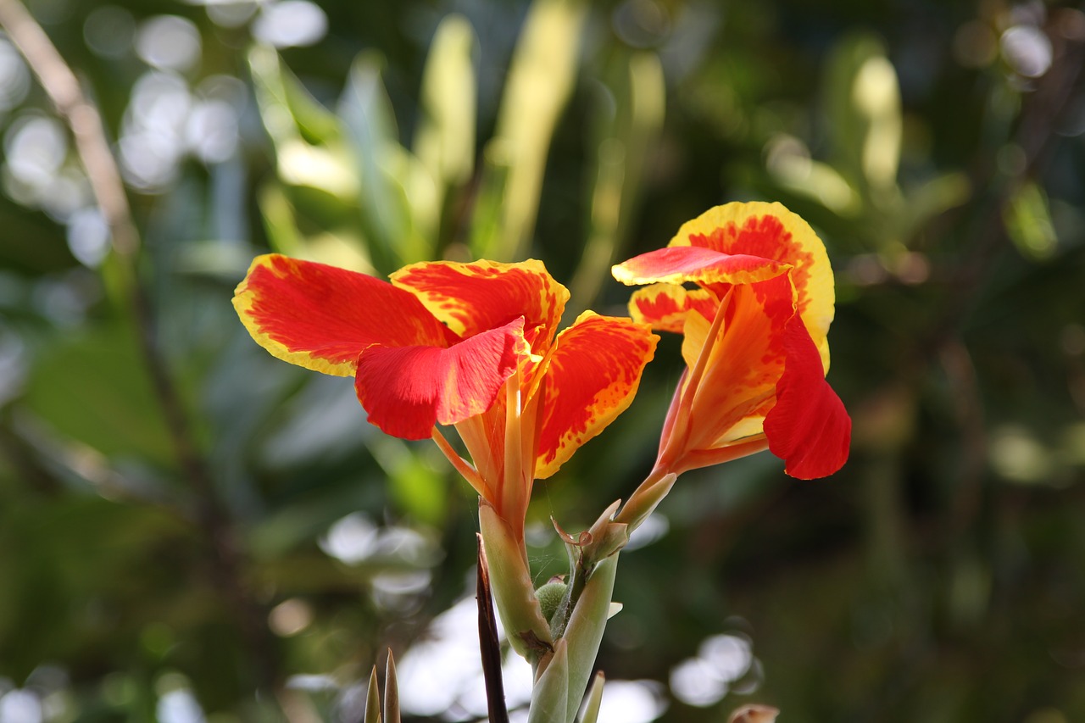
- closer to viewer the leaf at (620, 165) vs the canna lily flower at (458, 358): canna lily flower
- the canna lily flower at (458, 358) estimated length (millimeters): 108
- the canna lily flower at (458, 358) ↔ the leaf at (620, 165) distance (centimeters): 45
